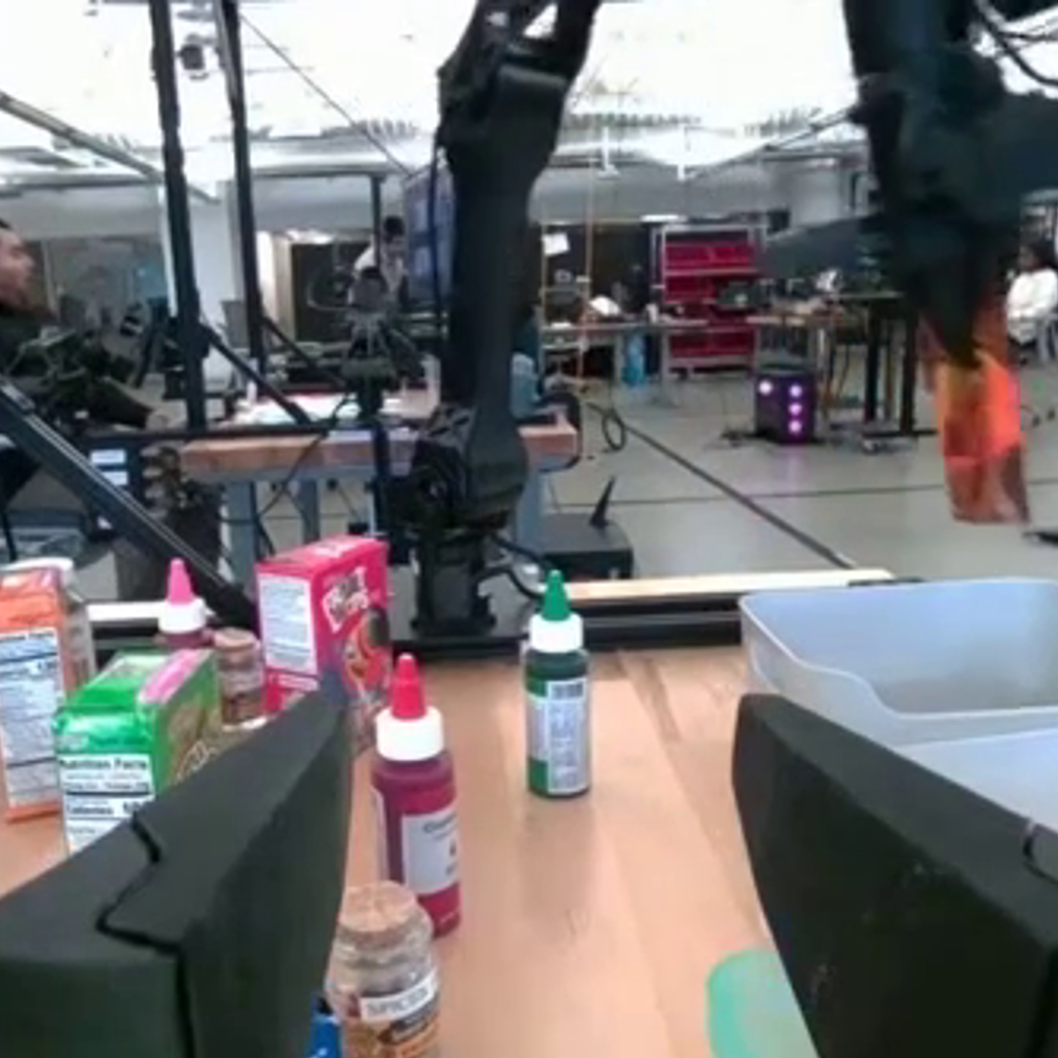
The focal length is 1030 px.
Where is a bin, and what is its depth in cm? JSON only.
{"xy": [923, 663], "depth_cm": 62.5}
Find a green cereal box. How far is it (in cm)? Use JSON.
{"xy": [140, 717], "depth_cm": 37.3}
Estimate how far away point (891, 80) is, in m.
0.487
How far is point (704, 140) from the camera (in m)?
4.366
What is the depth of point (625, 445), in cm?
471.1
